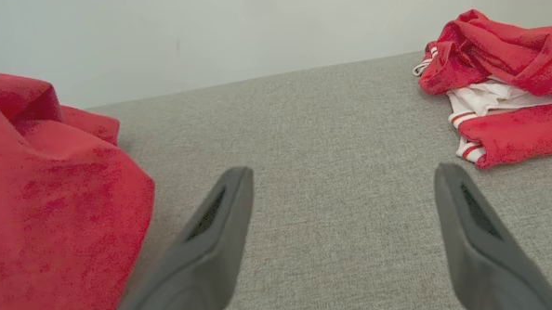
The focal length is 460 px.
Query: Guess how far the spot at (462, 273) is from the lens. Answer in a sentence.
Result: Looking through the camera, the spot at (462, 273) is about 8.3 cm away.
Query: Guess how far the spot at (325, 155) is from the lens. Answer in a sentence.
Result: Looking through the camera, the spot at (325, 155) is about 30.1 cm away.
Query: Guess how far the spot at (206, 18) is from the lens. Answer in a sentence.
Result: Looking through the camera, the spot at (206, 18) is about 60.8 cm away.
Query: Guess how far the spot at (84, 21) is from the lens. Answer in a sentence.
Result: Looking through the camera, the spot at (84, 21) is about 61.9 cm away.
Query: Guess how far the spot at (421, 167) is from the lens. Answer in a sentence.
Result: Looking through the camera, the spot at (421, 167) is about 26.7 cm away.
Query: Guess how far the spot at (276, 290) is from the lens. Answer in a sentence.
Result: Looking through the camera, the spot at (276, 290) is about 22.1 cm away.
Query: Report the depth value at the spot at (28, 188). Answer in a sentence.
Result: Relative to the camera, the spot at (28, 188) sits at a depth of 20.2 cm.
